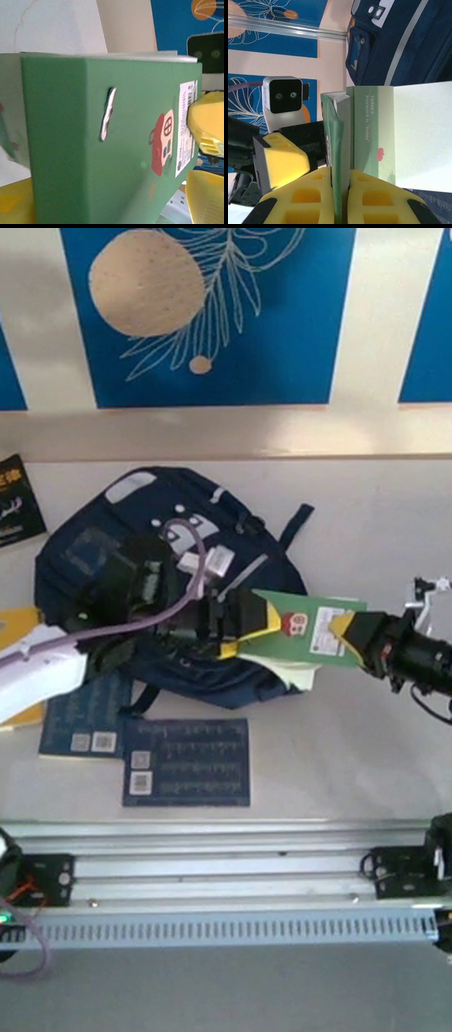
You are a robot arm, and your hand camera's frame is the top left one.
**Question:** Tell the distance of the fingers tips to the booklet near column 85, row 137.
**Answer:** 0.048 m

